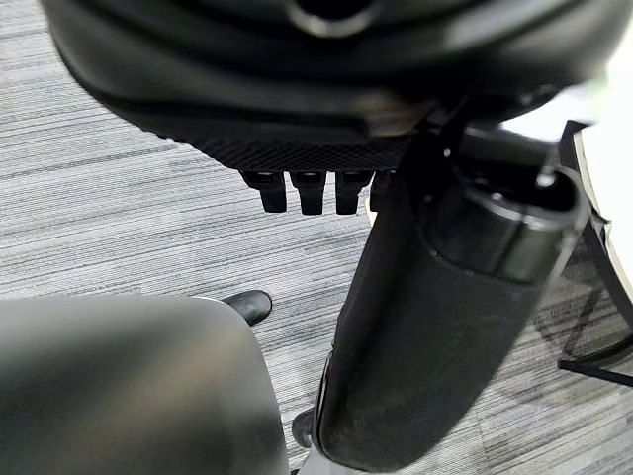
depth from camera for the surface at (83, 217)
22.3 inches.
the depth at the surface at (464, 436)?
25.4 inches.
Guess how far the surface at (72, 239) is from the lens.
22.0 inches.
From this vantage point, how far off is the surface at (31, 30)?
23.4 inches.
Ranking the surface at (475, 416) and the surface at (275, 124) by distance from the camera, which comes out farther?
The surface at (475, 416).
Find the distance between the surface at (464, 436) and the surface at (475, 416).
1.9 inches.
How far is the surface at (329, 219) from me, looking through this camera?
25.4 inches.
